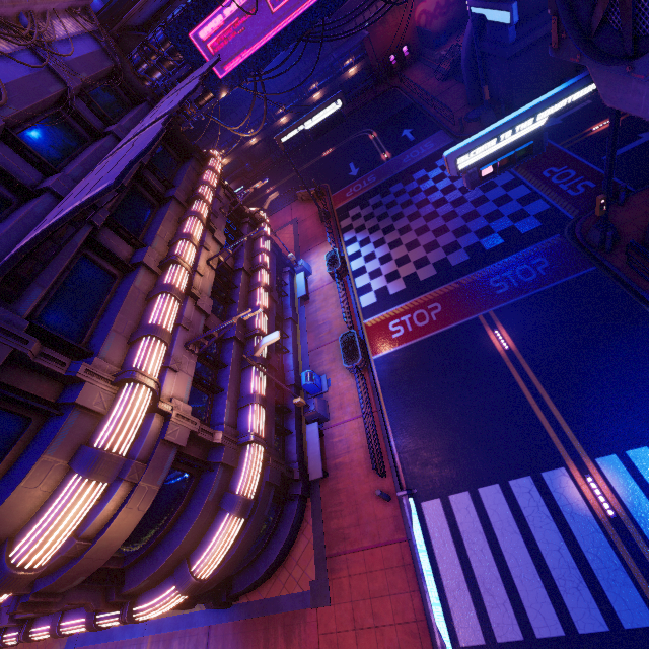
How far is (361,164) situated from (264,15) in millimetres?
13976

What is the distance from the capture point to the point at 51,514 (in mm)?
6570

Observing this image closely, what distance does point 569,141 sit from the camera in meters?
18.8

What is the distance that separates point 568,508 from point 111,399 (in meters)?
13.4

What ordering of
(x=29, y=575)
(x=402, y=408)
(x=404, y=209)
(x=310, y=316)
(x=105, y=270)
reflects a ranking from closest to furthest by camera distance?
(x=29, y=575), (x=105, y=270), (x=402, y=408), (x=310, y=316), (x=404, y=209)

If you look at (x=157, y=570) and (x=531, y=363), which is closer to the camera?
(x=157, y=570)

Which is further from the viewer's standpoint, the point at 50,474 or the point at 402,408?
the point at 402,408

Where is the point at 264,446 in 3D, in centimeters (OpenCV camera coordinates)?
(-213, 432, 1147)

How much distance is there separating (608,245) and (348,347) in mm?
11876

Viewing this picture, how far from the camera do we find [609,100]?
8406mm

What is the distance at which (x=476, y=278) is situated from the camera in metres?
16.5

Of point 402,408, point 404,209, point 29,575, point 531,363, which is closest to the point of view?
point 29,575

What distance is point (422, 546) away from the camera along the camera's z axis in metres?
11.1

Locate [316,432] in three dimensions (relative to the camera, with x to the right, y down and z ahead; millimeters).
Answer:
(-348, 4935, 14828)

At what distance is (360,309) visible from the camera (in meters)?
19.3

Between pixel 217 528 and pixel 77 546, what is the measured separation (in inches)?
139

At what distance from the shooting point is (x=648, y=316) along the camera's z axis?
38.6 ft

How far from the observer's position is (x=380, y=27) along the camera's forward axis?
3672 cm

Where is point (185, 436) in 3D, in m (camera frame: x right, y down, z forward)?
(-4.06, 3.26, 9.45)

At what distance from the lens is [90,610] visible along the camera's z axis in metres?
9.23

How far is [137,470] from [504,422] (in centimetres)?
1214

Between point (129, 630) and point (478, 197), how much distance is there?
28.7 m
